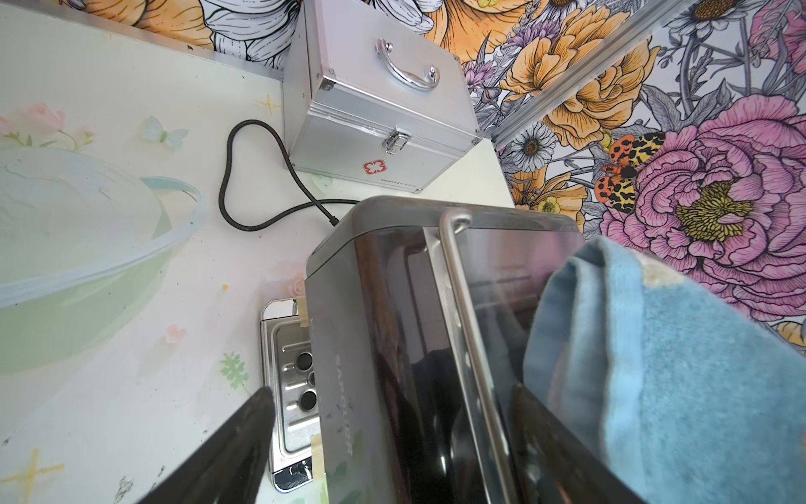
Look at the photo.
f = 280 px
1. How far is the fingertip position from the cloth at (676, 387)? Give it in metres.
0.102m
